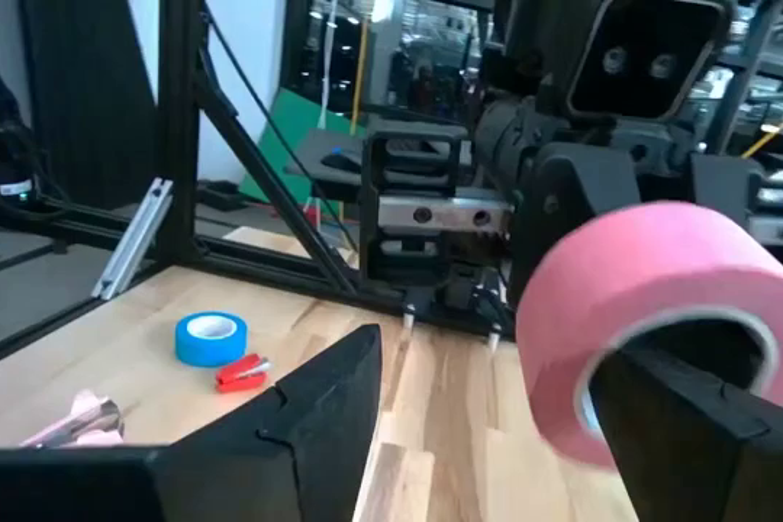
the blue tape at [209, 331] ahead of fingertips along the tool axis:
29.0 cm
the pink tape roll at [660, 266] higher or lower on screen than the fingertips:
Higher
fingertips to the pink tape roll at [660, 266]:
4.1 cm
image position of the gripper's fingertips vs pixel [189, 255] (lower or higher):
Lower
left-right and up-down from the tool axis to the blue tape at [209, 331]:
Left: 22.9 cm / down: 15.9 cm
